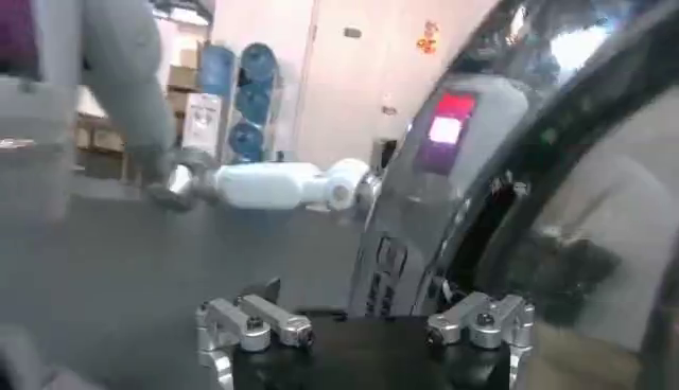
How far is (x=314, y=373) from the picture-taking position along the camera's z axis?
0.380 feet

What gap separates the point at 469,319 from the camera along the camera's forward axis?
0.447ft

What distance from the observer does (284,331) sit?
0.126 meters

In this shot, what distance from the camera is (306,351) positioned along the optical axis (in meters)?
0.126

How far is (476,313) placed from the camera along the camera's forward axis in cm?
14.0
